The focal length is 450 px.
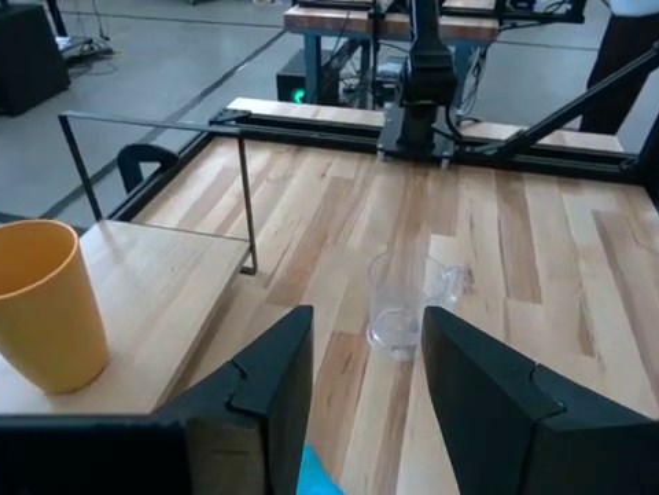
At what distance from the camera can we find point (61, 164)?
102.50 inches

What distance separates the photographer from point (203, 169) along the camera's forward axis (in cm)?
74.7

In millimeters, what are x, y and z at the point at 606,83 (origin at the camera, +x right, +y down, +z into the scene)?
(401, -238, 634)

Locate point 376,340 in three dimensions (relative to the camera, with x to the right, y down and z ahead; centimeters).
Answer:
(5.0, 9.7, 46.2)

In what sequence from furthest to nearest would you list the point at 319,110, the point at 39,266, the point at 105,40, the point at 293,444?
the point at 105,40 → the point at 319,110 → the point at 39,266 → the point at 293,444

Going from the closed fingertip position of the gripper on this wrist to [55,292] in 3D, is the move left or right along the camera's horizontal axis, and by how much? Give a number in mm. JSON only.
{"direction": "left", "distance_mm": 194}

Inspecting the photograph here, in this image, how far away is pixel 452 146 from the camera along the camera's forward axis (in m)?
0.759

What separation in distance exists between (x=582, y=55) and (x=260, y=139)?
13.419 ft

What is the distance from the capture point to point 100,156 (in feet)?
8.793

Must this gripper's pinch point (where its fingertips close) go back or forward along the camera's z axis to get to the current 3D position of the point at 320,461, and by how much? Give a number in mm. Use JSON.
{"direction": "forward", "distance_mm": 258}

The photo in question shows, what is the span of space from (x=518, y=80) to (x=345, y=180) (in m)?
3.232

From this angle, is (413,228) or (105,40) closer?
(413,228)

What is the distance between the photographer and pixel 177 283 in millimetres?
464

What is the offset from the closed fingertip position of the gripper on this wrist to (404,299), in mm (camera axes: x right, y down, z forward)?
(74, 39, 395)

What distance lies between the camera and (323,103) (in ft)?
6.759

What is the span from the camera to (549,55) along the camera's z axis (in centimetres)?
384.2

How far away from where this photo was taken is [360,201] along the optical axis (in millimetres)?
674

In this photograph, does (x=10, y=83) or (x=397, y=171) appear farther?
(x=10, y=83)

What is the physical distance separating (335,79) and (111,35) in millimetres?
3473

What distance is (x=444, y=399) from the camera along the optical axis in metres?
0.090

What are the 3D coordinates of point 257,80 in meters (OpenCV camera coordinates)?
(-0.577, -1.342, 3.590)

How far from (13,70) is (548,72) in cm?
388.9

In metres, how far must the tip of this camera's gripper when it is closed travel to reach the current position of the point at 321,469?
0.291

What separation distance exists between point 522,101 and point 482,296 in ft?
9.806

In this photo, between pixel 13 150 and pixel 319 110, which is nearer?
pixel 319 110

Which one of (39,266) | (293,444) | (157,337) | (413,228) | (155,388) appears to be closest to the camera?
(293,444)

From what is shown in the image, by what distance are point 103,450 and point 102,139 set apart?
324.4cm
